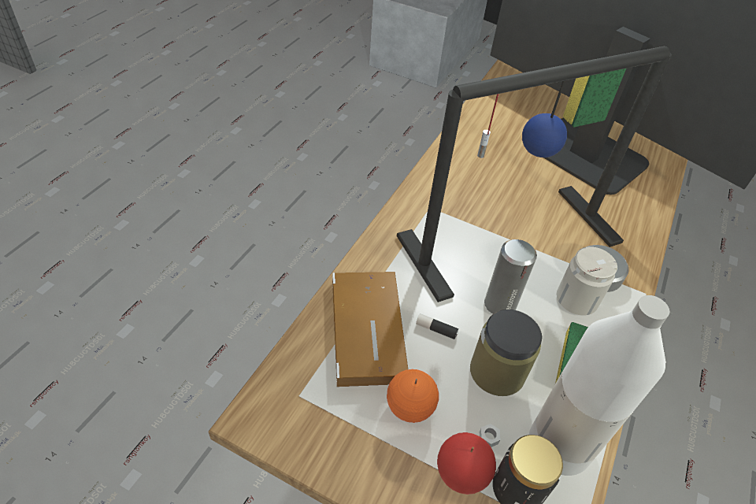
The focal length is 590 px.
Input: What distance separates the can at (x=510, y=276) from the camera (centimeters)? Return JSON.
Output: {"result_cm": 87.2}
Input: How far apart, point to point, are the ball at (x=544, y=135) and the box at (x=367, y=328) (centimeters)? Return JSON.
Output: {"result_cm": 38.9}
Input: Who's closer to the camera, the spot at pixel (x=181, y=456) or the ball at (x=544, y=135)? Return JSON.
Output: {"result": "ball at (x=544, y=135)"}
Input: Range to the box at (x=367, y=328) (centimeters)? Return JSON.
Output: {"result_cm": 88.5}
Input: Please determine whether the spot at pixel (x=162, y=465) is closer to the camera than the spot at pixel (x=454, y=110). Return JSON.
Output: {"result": false}
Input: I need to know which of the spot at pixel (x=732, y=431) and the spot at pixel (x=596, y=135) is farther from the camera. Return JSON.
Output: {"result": "spot at pixel (x=732, y=431)"}
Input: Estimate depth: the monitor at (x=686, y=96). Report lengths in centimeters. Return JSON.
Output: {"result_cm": 104.6}
